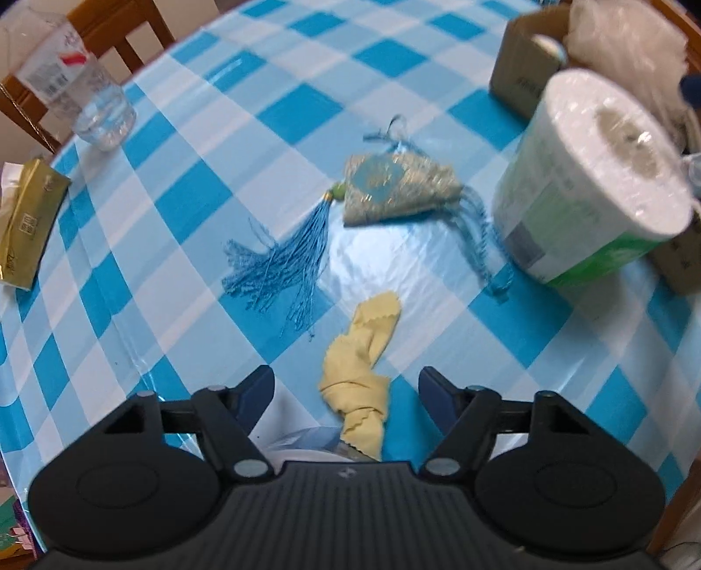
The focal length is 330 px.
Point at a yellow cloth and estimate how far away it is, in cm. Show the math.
Location: (356, 393)
Endpoints: (323, 367), (380, 375)
Size in the image = √((380 - 323)² + (375 - 367)²) = 58 px
True size ≈ 3.1 cm
Distance from the camera = focal length × true size / size in the image = 330 × 3.1 / 58 = 17.6 cm
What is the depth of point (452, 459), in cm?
6.3
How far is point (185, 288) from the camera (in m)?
0.211
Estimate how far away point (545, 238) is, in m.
0.150
